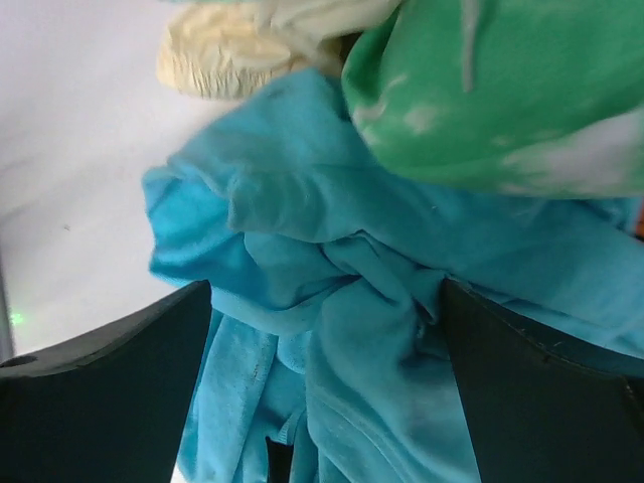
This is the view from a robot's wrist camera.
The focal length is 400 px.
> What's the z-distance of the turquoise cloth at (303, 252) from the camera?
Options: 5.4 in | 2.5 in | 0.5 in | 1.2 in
5.4 in
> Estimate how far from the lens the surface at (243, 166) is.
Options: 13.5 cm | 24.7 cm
13.5 cm
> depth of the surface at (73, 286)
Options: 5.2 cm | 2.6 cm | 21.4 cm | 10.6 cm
21.4 cm
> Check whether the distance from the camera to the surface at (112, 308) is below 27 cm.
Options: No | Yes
Yes
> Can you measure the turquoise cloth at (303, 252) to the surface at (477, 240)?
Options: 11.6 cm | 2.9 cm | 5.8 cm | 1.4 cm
5.8 cm
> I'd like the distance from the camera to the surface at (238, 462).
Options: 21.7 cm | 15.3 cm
15.3 cm
